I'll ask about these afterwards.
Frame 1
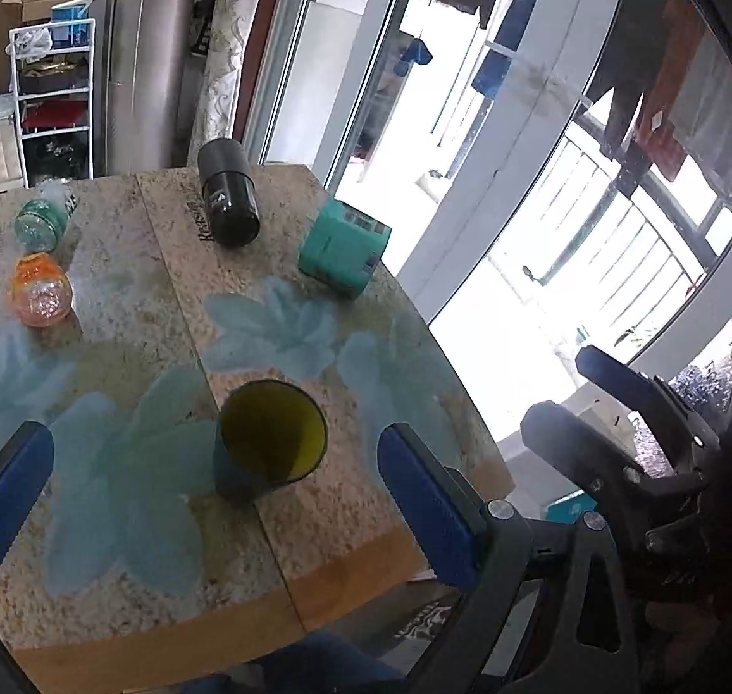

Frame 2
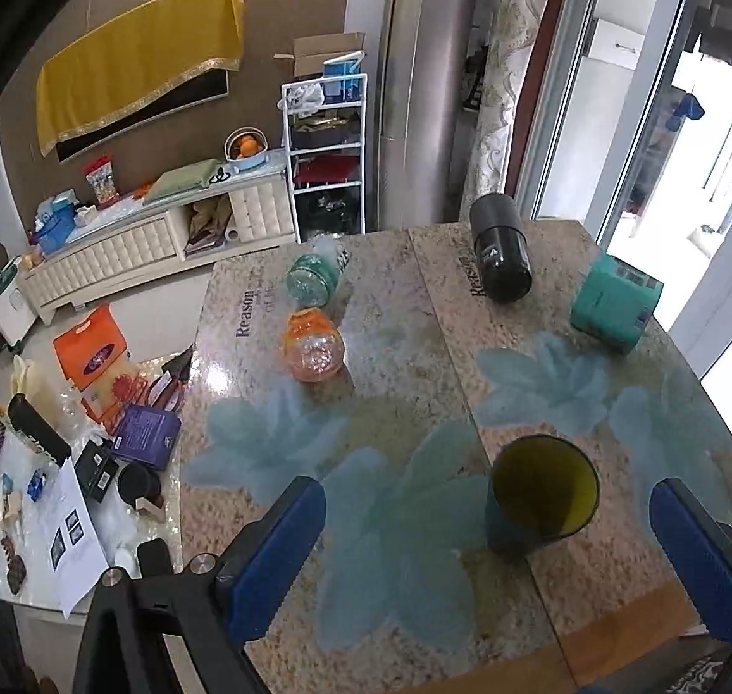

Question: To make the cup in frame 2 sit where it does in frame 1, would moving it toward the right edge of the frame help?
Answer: no

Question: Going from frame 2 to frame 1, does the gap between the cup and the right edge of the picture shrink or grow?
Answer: grow

